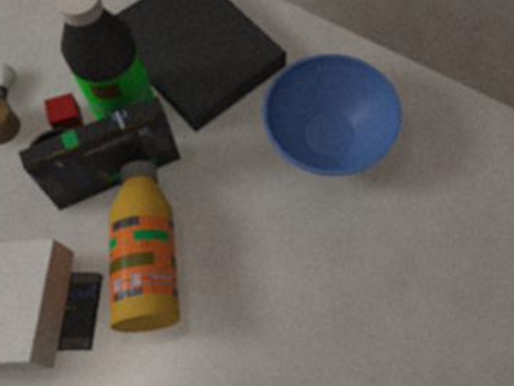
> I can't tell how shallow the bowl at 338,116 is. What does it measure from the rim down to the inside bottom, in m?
About 0.042 m
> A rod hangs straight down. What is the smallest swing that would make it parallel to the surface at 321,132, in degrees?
About 90 degrees
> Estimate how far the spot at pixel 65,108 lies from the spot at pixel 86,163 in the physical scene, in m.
About 0.086 m
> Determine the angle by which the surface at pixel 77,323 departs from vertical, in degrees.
About 90 degrees
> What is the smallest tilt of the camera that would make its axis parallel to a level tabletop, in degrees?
About 67 degrees
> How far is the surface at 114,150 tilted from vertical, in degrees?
About 0 degrees
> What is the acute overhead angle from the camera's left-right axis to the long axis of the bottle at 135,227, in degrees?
About 83 degrees
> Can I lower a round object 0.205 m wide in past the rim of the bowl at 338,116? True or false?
False
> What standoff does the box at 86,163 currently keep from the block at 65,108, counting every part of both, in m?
About 0.053 m
